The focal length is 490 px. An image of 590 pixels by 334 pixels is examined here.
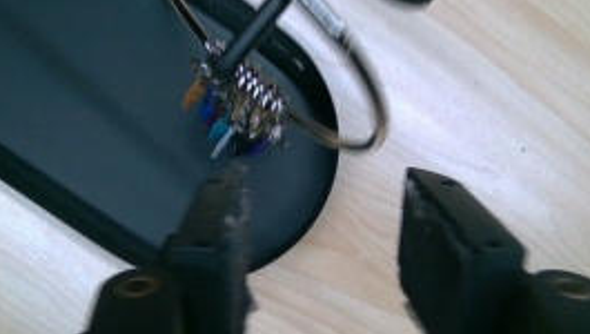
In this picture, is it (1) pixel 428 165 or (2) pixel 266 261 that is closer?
(2) pixel 266 261

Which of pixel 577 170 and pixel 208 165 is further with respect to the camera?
pixel 577 170

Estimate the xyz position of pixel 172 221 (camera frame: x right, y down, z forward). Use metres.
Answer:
(-0.073, 0.033, 0.288)

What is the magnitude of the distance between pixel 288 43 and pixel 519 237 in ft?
0.62

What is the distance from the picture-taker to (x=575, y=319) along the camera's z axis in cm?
6.2

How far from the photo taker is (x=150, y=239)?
287 mm

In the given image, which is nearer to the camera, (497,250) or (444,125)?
(497,250)

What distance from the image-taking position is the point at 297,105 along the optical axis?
0.30 meters

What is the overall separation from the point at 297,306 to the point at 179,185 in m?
0.10

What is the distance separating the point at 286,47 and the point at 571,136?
0.19 metres

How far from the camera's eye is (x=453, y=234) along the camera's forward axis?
8.0cm

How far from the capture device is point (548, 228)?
0.31 meters

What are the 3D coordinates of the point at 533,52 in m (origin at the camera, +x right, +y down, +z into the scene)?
(0.152, -0.073, 0.314)

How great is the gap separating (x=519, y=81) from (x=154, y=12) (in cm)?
23.1

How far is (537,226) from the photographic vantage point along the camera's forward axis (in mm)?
309

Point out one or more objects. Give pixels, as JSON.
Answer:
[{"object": "key ring", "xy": [339, 59]}]

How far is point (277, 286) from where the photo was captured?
29.3 cm

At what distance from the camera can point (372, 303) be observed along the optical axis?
297 mm
